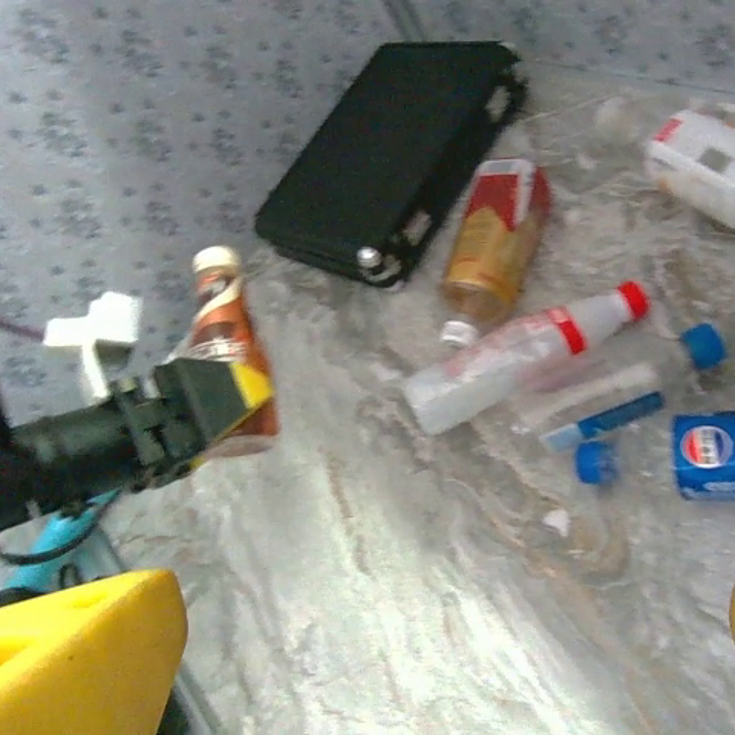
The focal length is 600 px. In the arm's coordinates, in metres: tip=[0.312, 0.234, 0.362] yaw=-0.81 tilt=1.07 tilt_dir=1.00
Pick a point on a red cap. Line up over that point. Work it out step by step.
Red cap: pixel (631, 291)
Where the gripper would land: (683, 707)
Offset right in the image ≈ 0.026 m, after correcting for the viewing angle (in raw pixels, the point is left of the landing spot)
Offset up in the image ≈ 0.284 m
Image right, in the arm's axes = (cos(yaw), sin(yaw)) = (cos(-0.81), sin(-0.81)) = (0.689, -0.724)
Image up, in the arm's axes = (-sin(yaw), cos(yaw)) = (0.724, 0.689)
Move = offset right × image right + offset up × image up = 0.026 × (0.689, -0.724) + 0.284 × (0.724, 0.689) = (0.224, 0.177) m
Goal = tip + move = (0.312, 0.234) + (0.224, 0.177) = (0.536, 0.411) m
Distance to move = √(0.224² + 0.177²) = 0.285 m
Lined up before the move (within 0.02 m)? 0.285 ≥ 0.02, so no
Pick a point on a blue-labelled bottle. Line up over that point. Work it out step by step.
Blue-labelled bottle: pixel (622, 383)
Where the gripper would land: (683, 707)
Offset right in the image ≈ 0.006 m, after correcting for the viewing angle (in raw pixels, the point is left of the landing spot)
Offset up in the image ≈ 0.197 m
Image right, in the arm's axes = (cos(yaw), sin(yaw)) = (cos(-0.81), sin(-0.81)) = (0.689, -0.724)
Image up, in the arm's axes = (-sin(yaw), cos(yaw)) = (0.724, 0.689)
Move = offset right × image right + offset up × image up = 0.006 × (0.689, -0.724) + 0.197 × (0.724, 0.689) = (0.147, 0.131) m
Goal = tip + move = (0.312, 0.234) + (0.147, 0.131) = (0.459, 0.365) m
Distance to move = √(0.147² + 0.131²) = 0.197 m
Lined up before the move (within 0.02 m)? 0.197 ≥ 0.02, so no
